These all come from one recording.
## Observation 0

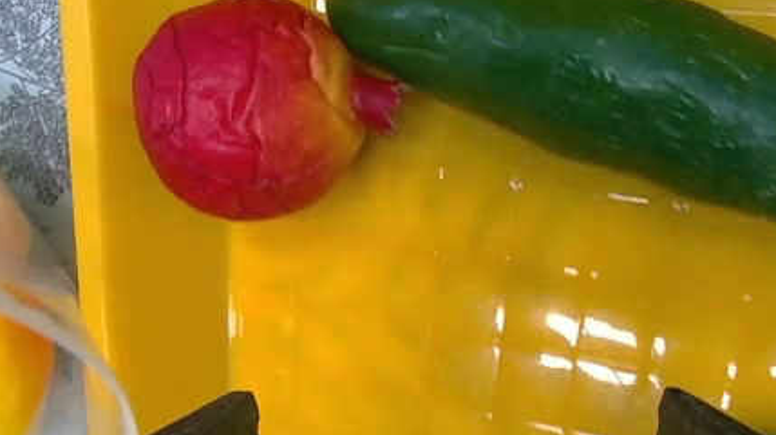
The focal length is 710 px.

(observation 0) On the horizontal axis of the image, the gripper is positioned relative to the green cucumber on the left.
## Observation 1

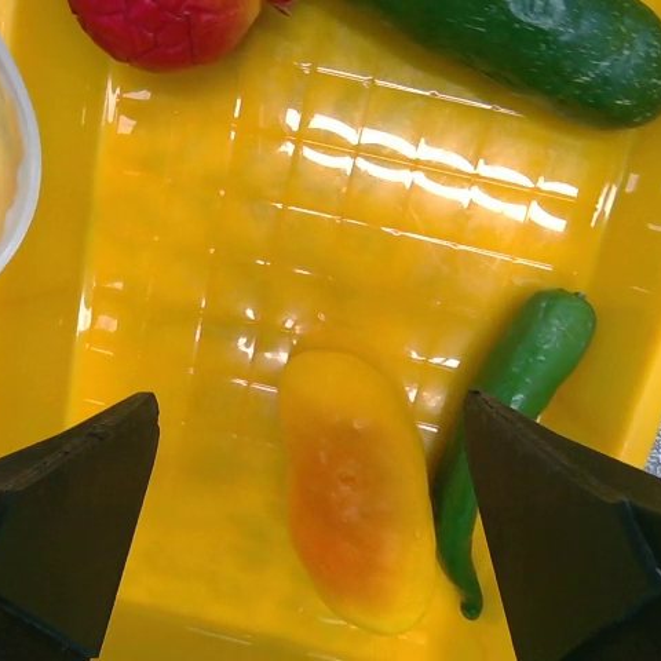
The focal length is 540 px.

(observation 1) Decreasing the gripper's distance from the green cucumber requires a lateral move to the right.
